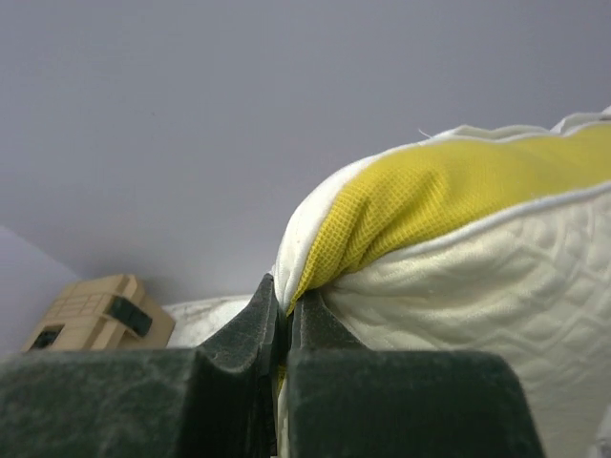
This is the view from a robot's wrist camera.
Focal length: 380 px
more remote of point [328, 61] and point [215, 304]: Point [215, 304].
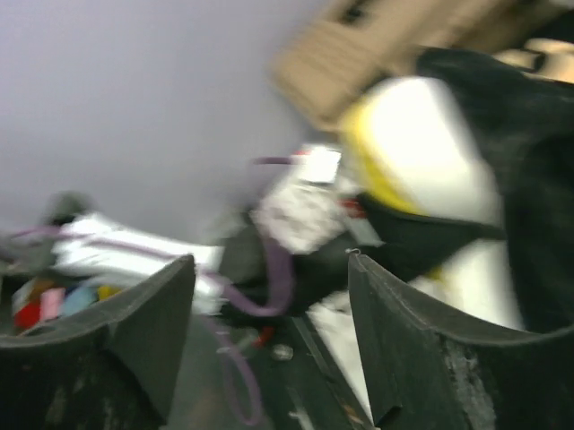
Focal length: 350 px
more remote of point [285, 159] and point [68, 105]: Point [285, 159].
